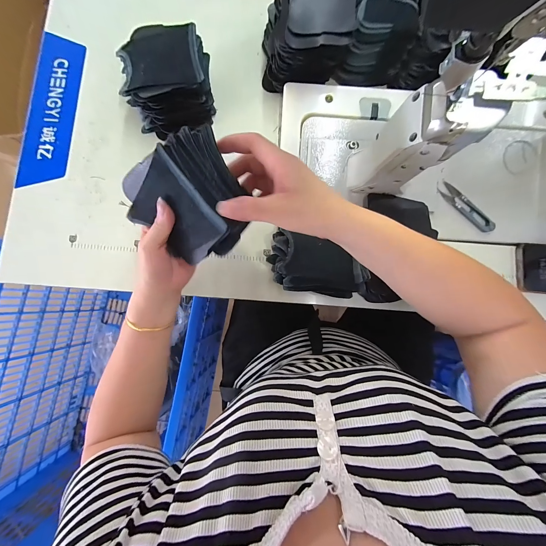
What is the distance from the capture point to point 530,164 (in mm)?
382

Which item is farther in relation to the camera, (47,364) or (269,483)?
(47,364)

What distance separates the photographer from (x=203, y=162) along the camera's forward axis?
0.227 m

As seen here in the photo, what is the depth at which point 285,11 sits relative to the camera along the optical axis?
1.109 feet

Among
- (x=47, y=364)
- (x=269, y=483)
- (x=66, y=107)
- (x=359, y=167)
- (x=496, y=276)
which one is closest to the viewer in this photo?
(x=269, y=483)

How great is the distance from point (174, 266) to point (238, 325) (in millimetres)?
253

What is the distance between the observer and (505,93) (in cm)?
20.0

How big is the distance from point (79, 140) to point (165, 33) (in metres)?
0.208

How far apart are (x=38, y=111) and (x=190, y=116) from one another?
0.255m

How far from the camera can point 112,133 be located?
39.7 centimetres

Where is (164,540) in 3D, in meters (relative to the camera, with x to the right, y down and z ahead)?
(-0.072, 0.178, 0.164)

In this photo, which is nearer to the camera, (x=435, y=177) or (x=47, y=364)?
(x=435, y=177)

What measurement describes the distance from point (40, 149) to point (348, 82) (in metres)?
0.509

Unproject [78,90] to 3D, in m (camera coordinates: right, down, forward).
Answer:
(-0.327, -0.306, 0.414)

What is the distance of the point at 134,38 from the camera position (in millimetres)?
357

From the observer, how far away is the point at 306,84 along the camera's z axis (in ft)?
1.274

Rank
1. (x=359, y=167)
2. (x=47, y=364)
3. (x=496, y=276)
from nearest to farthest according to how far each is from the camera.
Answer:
(x=496, y=276) → (x=359, y=167) → (x=47, y=364)

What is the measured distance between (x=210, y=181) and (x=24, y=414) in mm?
869

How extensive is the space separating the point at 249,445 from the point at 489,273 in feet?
0.939

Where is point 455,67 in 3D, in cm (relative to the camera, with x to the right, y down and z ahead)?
(12.8, -14.4, 17.3)

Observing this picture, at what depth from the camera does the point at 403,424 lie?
19.2 cm

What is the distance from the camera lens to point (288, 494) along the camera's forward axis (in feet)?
0.569

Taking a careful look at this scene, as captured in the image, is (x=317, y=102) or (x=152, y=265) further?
(x=317, y=102)
